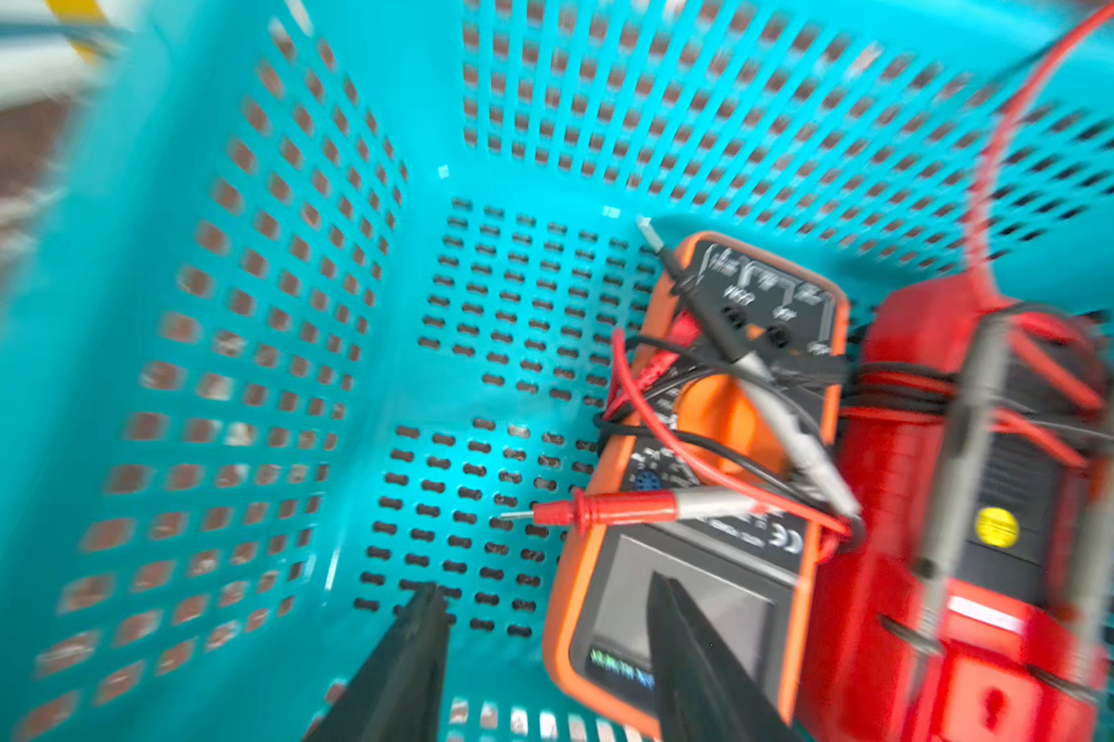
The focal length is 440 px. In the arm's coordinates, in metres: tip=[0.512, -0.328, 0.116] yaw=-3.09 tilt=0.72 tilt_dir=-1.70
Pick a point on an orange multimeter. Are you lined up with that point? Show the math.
Orange multimeter: at (741, 561)
Spot straight below the gripper: (513, 532)
Offset right in the image ~ 0.072 m
Offset up in the image ~ -0.003 m
Image right, in the arm's axes = (cos(yaw), sin(yaw)) = (cos(-3.09), sin(-3.09)) = (-0.999, -0.052)
Image up, in the arm's axes = (-sin(yaw), cos(yaw)) = (0.052, -0.999)
Move = offset right * image right + offset up * image up = 0.072 * (-0.999, -0.052) + (-0.003) * (0.052, -0.999) = (-0.072, -0.001) m
New position = tip + move = (0.512, -0.328) + (-0.072, -0.001) = (0.440, -0.329) m
Distance to move = sqrt((-0.072)**2 + (-0.001)**2) = 0.072 m
Lined up (within 0.02 m)? 0.072 >= 0.02, so no
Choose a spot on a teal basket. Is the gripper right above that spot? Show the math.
Teal basket: at (291, 370)
Spot straight below the gripper: (513, 532)
Offset right in the image ~ -0.074 m
Offset up in the image ~ 0.054 m
Image right, in the arm's axes = (cos(yaw), sin(yaw)) = (cos(-3.09), sin(-3.09)) = (-0.999, -0.052)
Image up, in the arm's axes = (-sin(yaw), cos(yaw)) = (0.052, -0.999)
Move = offset right * image right + offset up * image up = -0.074 * (-0.999, -0.052) + 0.054 * (0.052, -0.999) = (0.077, -0.050) m
New position = tip + move = (0.512, -0.328) + (0.077, -0.050) = (0.589, -0.378) m
Distance to move = sqrt(0.077**2 + (-0.050)**2) = 0.092 m
Lined up (within 0.02 m)? 0.092 >= 0.02, so no
